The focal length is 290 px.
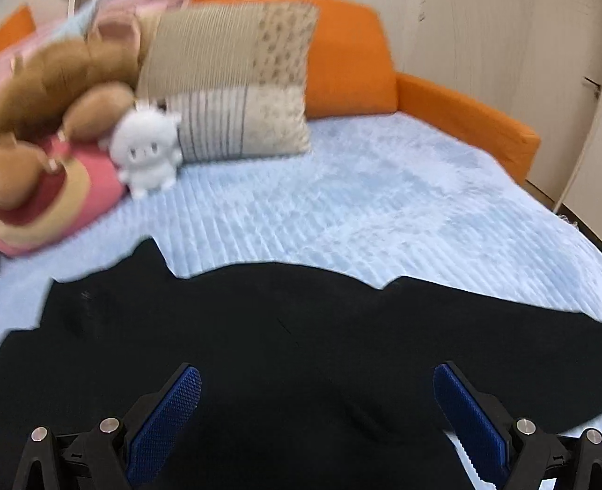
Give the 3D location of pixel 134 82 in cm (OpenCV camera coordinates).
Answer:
(-31.2, -31.7, 41.2)

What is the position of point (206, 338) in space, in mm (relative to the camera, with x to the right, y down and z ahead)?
(-83, 79, 231)

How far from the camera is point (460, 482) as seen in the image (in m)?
0.132

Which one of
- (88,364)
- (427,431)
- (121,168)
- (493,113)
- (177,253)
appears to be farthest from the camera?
(493,113)

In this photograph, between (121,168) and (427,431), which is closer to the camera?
(427,431)

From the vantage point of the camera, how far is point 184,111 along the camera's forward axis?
45.2 centimetres

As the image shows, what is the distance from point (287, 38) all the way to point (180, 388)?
0.566 metres

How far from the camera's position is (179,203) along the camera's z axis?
449 mm

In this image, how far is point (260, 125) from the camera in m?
0.505

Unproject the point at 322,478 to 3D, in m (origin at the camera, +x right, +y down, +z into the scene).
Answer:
(0.013, 0.160, 0.150)

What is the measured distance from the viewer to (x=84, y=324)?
23.9cm

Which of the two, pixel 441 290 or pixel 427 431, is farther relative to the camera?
pixel 441 290

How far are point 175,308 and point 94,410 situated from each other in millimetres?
130

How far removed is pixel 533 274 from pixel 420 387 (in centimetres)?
25.7

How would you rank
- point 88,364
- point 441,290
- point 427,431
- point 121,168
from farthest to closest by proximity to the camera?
point 121,168 > point 441,290 > point 88,364 > point 427,431

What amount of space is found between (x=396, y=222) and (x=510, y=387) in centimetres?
26.2

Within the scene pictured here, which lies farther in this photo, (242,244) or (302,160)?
(302,160)

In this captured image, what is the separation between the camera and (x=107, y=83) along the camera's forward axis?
1.167 feet

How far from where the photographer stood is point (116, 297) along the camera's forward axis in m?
0.266

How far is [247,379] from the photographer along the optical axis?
20.6 centimetres

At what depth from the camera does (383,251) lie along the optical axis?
1.102 feet

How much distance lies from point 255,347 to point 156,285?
13.6cm

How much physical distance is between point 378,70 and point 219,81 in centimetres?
50.6
